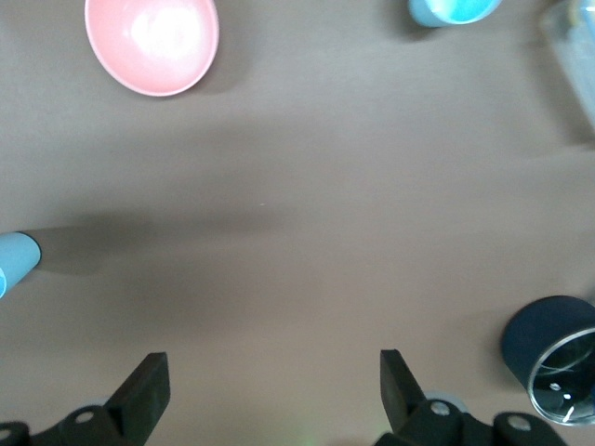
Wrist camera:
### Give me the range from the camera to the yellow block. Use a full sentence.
This image doesn't seem to have a yellow block in it.

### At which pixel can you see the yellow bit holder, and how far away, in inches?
I can't answer that: there isn't a yellow bit holder in the photo.

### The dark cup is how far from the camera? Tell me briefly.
The scene depth at the dark cup is 19.1 inches.

